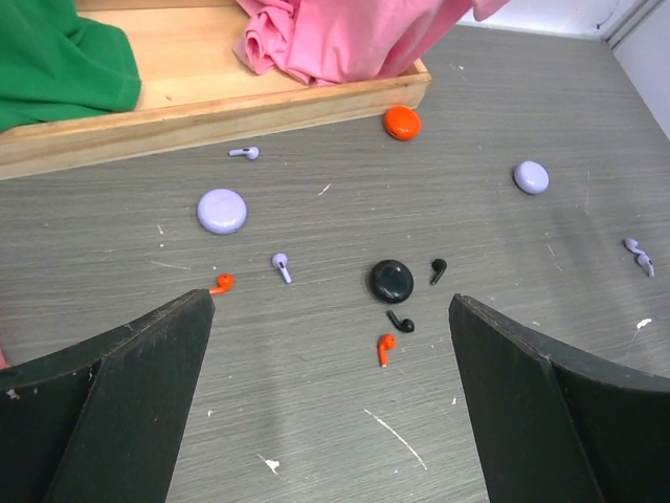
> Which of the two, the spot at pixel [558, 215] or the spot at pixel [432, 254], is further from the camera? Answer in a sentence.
The spot at pixel [558, 215] sits farther back.
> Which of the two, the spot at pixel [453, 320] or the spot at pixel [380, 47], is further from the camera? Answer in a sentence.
The spot at pixel [380, 47] sits farther back.
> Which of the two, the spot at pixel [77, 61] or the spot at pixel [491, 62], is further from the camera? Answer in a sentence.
The spot at pixel [491, 62] sits farther back.
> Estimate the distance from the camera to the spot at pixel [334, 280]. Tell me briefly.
Roughly 43.7cm.
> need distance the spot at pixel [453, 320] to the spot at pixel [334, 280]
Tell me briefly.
Straight line: 29.6cm.
